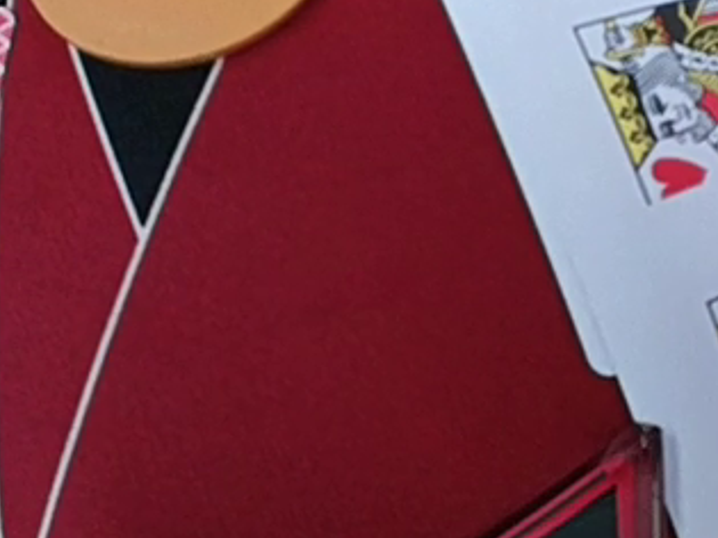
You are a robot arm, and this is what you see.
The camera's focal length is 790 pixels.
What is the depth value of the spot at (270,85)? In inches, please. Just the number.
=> 4.2
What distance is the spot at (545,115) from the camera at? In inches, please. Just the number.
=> 4.1
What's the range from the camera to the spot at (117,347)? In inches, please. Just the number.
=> 4.0
